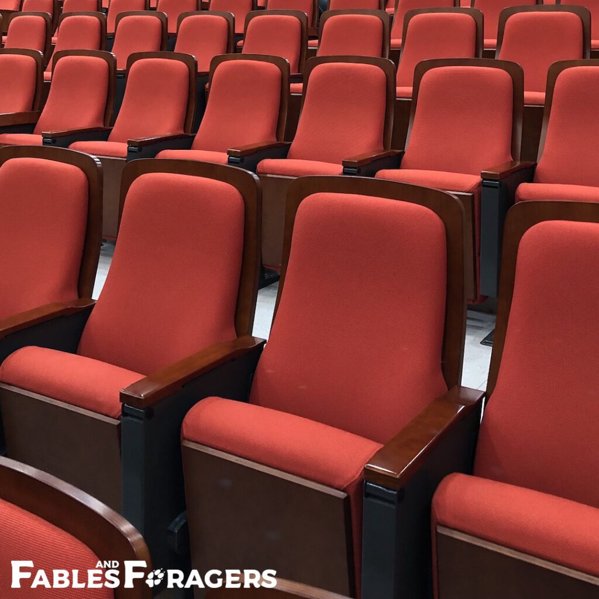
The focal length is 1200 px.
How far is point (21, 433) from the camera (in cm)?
350.6
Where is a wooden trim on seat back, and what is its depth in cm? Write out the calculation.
Position in the image: (453, 248)
Endpoints: (317, 176), (465, 307)
Span in the image = √((465 - 317)² + (307 - 176)²) = 198 px
Real span ≈ 53.9 cm
Distance = focal length × real span / span in the image = 1200 × 53.9 / 198 = 326.7 cm
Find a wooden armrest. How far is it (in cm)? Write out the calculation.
Position in the image: (186, 371)
Endpoints: (121, 402), (263, 340)
Span in the image = √((263 - 121)² + (402 - 340)²) = 155 px
Real span ≈ 42.3 cm
Distance = focal length × real span / span in the image = 1200 × 42.3 / 155 = 327.5 cm
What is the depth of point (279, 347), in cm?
344.6
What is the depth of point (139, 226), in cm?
372.9
